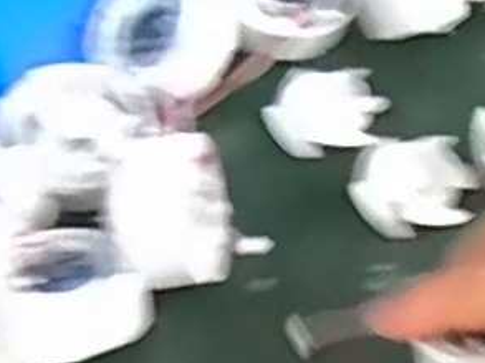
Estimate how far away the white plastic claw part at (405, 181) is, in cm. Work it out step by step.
Endpoints: (346, 187), (479, 187)
True span ≈ 5.0 cm
Apparent span = 479 - 346 = 133 px
Focal length ≈ 1030 px
Distance from the camera = focal length * true span / apparent span = 1030 * 5.0 / 133 = 38.7 cm
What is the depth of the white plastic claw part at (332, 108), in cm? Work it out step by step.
Endpoints: (262, 110), (386, 110)
True span ≈ 5.1 cm
Apparent span = 386 - 262 = 124 px
Distance from the camera = focal length * true span / apparent span = 1030 * 5.1 / 124 = 42.4 cm
